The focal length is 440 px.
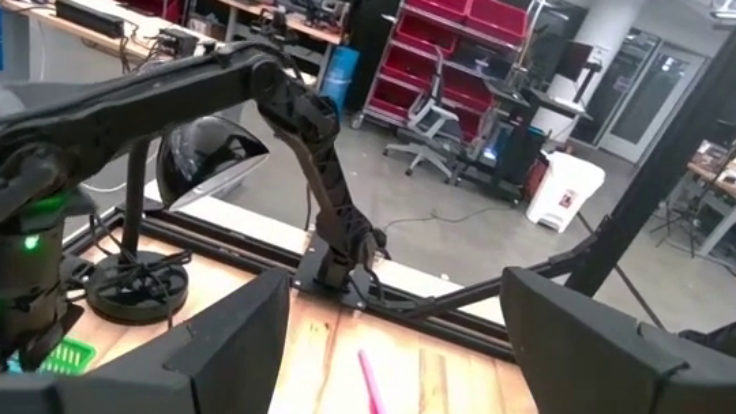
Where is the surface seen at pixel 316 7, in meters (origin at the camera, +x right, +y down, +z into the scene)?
(-0.463, -1.800, 3.984)

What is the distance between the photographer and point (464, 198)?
3.924 m

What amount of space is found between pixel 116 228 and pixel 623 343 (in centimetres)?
76.4

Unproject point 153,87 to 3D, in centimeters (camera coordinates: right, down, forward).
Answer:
(-15.9, -8.8, 32.4)

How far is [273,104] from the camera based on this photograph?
0.412 m

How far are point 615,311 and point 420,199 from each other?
3.534m

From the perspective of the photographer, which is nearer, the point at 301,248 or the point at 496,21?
the point at 301,248

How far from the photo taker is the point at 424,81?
4.441m

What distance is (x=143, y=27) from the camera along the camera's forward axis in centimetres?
206.1

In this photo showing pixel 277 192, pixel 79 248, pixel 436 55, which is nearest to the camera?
pixel 79 248

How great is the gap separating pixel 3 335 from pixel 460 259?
9.036 feet

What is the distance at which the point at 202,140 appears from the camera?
1.502ft

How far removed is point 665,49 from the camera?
15.894ft

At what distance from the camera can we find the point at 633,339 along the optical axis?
69mm

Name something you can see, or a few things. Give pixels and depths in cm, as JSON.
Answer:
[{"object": "pink marker", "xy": [374, 392], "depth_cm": 59.2}]

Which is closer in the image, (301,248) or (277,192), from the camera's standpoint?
(301,248)

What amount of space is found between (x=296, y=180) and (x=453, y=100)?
6.800 feet

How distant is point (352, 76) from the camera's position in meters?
4.431
